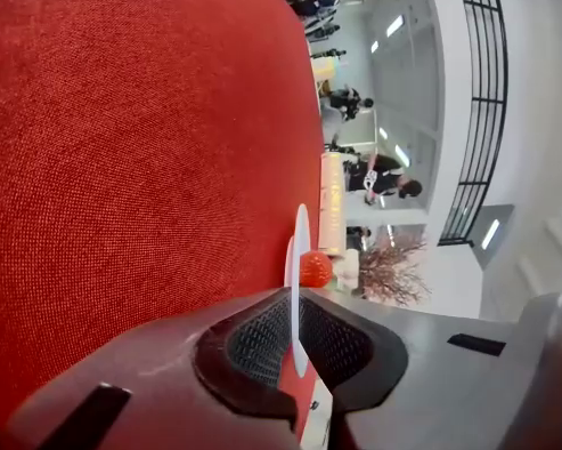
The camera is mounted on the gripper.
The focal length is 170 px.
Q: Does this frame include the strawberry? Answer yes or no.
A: yes
